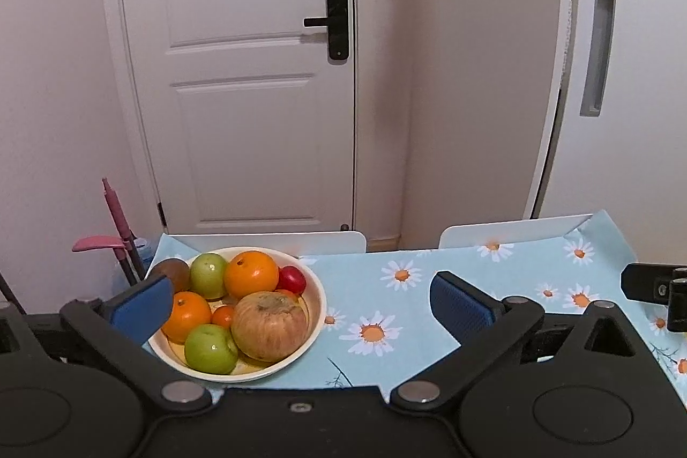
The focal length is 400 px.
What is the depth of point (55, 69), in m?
0.892
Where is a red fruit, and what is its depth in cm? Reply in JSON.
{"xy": [292, 279], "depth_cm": 44.3}
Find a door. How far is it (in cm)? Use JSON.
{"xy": [241, 30], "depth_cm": 120.0}
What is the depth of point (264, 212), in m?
1.538
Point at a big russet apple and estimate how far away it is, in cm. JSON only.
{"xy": [271, 325], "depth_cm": 34.2}
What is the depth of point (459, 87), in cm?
85.2
